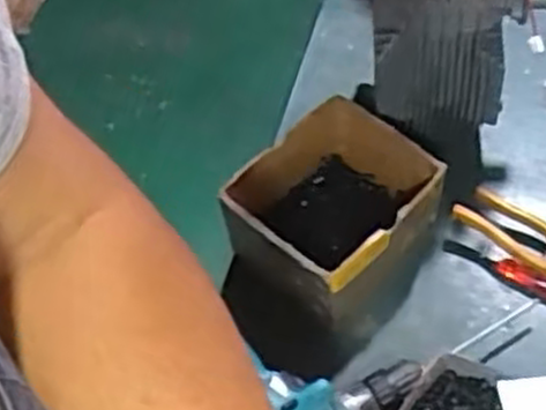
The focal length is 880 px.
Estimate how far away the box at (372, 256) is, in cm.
78.4
